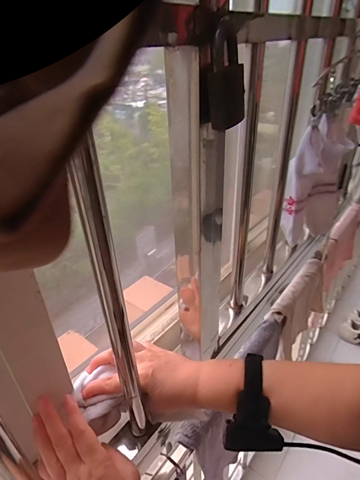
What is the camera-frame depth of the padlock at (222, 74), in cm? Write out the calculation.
Opposite edges: (223, 17), (227, 130)
Real span across the line of sight ≈ 9.4 cm
Apparent span = sqrt((227 - 223)^2 + (130 - 17)^2) = 113 px
Focal length ≈ 310 px
Depth = focal length * real span / apparent span = 310 * 9.4 / 113 = 25.8 cm
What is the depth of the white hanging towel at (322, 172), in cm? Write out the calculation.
Opposite edges: (328, 115), (291, 247)
Real span across the line of sight ≈ 26.4 cm
Apparent span = sqrt((328 - 291)^2 + (247 - 115)^2) = 137 px
Depth = focal length * real span / apparent span = 310 * 26.4 / 137 = 59.7 cm
